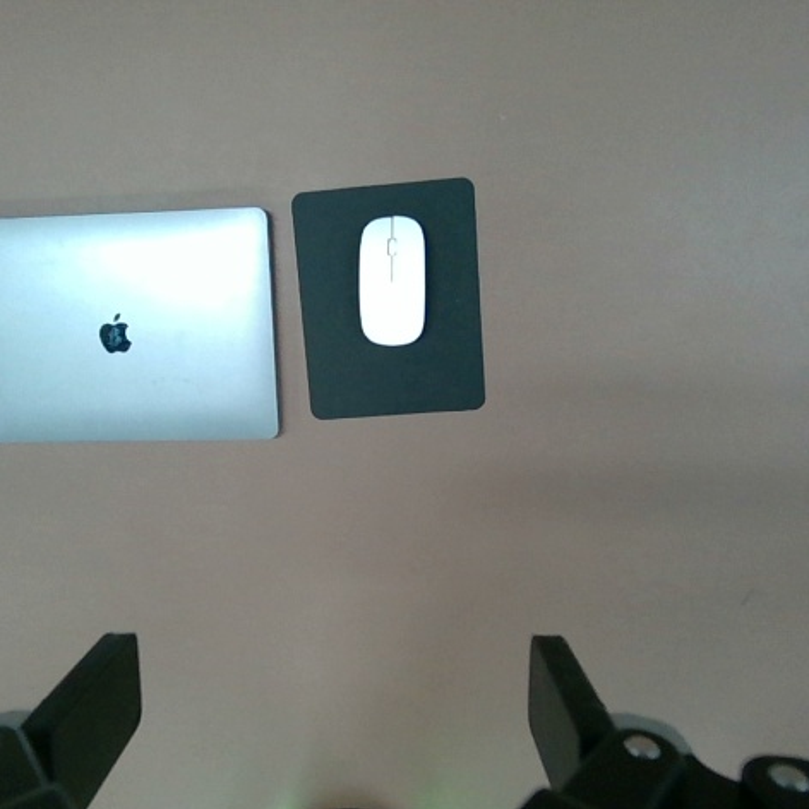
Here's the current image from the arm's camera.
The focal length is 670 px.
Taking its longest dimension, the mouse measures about 114 mm.
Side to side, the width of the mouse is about 58 mm.
